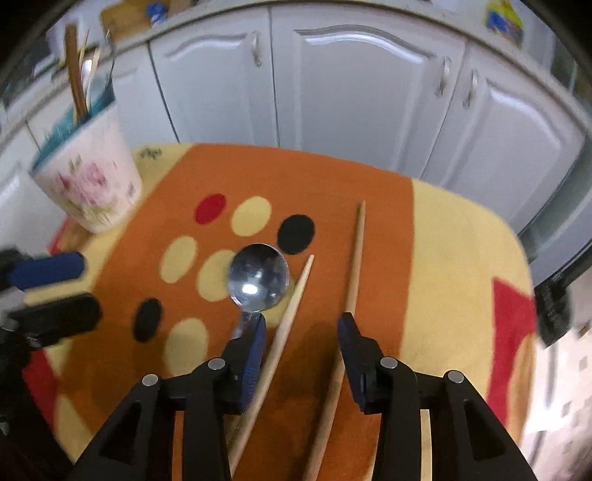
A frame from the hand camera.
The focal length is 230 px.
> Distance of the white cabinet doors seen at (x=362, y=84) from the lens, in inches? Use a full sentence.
From the viewpoint of this photo, the white cabinet doors seen at (x=362, y=84) is 15.8 in away.
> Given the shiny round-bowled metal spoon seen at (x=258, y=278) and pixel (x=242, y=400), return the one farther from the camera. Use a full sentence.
From the camera's viewpoint, the farther of the shiny round-bowled metal spoon seen at (x=258, y=278) and pixel (x=242, y=400) is the shiny round-bowled metal spoon seen at (x=258, y=278).
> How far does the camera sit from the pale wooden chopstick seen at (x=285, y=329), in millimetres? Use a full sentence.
The pale wooden chopstick seen at (x=285, y=329) appears at a camera distance of 132 mm.
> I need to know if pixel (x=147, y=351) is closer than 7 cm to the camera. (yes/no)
no
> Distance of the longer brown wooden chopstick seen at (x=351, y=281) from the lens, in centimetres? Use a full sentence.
Seen from the camera, the longer brown wooden chopstick seen at (x=351, y=281) lies at a depth of 14.9 cm.
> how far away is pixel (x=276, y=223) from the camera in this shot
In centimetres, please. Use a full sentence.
From where the picture was taken, pixel (x=276, y=223) is about 17.4 cm away.
